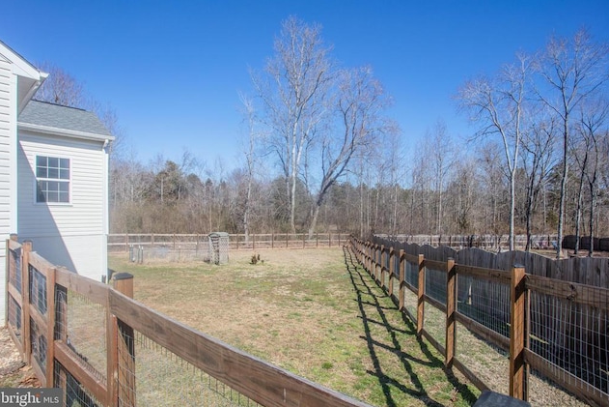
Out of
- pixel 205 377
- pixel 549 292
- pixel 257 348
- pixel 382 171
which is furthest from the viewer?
pixel 382 171

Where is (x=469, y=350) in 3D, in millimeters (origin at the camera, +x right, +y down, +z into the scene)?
(2415, 2147, 5294)

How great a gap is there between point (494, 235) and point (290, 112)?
2075cm

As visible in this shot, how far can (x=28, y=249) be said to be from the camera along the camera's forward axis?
423 cm

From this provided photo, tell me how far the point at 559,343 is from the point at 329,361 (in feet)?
10.2

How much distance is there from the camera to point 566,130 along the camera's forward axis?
71.7 ft

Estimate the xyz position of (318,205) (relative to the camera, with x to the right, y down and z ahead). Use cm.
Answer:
(128, 17, 3222)

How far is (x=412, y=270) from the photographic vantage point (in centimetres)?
890

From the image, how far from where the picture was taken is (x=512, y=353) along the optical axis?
3.15 meters

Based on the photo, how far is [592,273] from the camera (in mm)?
5179

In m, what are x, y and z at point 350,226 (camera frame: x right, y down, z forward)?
(4.93, 2.47, 38.56)

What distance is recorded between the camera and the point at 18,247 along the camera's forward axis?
5024mm

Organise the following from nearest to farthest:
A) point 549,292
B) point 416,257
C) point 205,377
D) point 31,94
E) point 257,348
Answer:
point 549,292 → point 205,377 → point 257,348 → point 416,257 → point 31,94

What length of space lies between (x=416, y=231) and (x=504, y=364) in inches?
1276

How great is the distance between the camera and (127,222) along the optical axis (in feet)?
88.9

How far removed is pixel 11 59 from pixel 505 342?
29.1ft

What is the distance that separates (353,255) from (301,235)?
848 centimetres

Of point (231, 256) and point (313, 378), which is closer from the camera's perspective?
point (313, 378)

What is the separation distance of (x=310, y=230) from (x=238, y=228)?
6.17 metres

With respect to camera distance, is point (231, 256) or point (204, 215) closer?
point (231, 256)

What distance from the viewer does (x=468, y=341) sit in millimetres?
5735

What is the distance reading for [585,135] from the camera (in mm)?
24852
